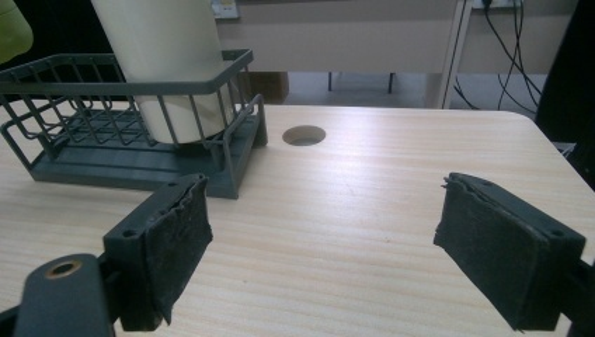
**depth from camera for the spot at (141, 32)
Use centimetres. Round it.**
approximately 21 centimetres

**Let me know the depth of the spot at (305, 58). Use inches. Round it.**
approximately 60 inches

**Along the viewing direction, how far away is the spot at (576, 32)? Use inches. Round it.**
approximately 38 inches

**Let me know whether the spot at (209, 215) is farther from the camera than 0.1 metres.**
yes

